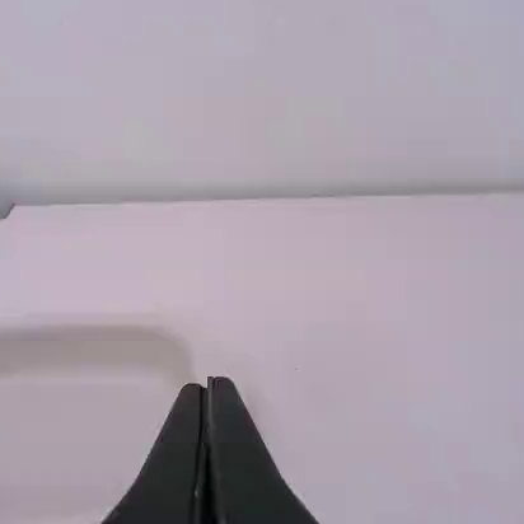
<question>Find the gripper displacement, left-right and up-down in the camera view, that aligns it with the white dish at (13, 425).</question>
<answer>Left: 12.3 cm and down: 18.0 cm</answer>
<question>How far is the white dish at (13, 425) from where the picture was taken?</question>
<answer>31.5 cm</answer>
